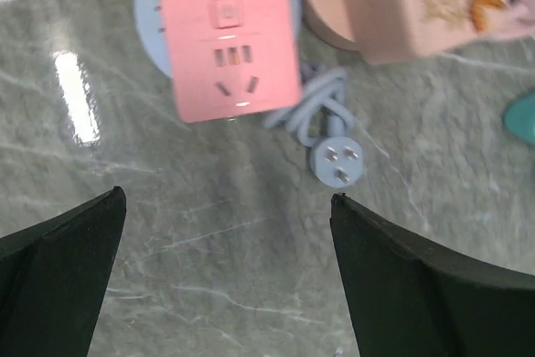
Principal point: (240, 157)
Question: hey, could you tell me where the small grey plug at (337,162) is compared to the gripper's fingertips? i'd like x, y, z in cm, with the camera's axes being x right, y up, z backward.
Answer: [7.2, 1.5, -9.9]

